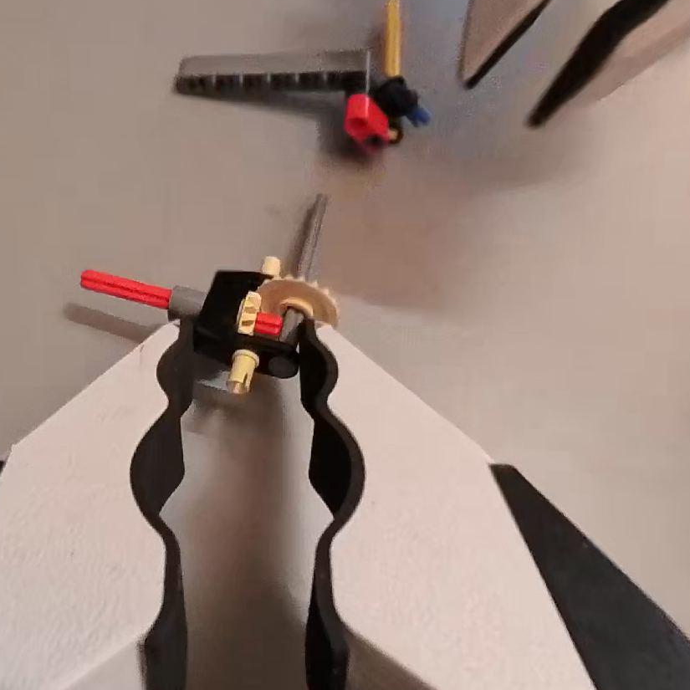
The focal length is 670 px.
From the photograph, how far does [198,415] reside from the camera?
0.159 m

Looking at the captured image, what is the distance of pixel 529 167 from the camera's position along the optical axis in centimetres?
21.9

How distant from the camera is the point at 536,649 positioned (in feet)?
0.232

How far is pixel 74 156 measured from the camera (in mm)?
180
